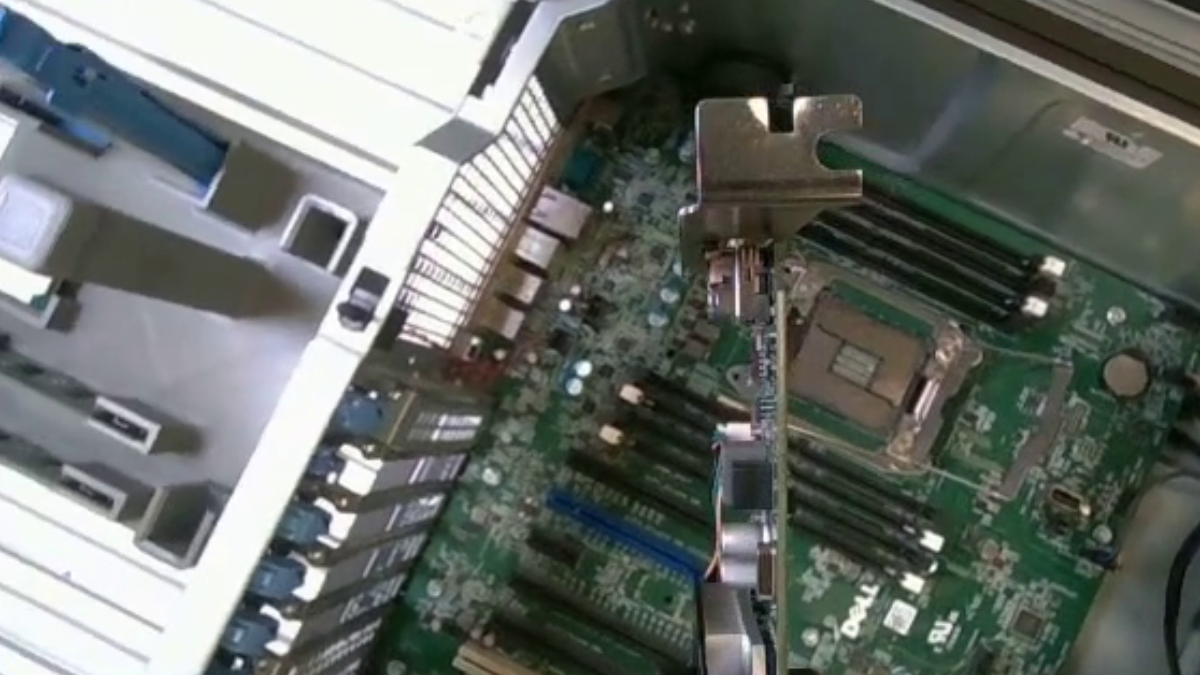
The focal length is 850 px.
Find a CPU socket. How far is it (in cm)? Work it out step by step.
Position in the image: (884, 379)
Endpoints: (805, 329), (944, 401)
Span in pixels = sqrt((944 - 805)^2 + (401 - 329)^2) = 157 px
True span: about 7.1 cm
Distance from the camera = focal length * true span / span in pixels = 850 * 7.1 / 157 = 38.4 cm
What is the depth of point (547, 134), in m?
0.361
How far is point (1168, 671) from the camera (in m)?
0.378
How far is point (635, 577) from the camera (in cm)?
39.0
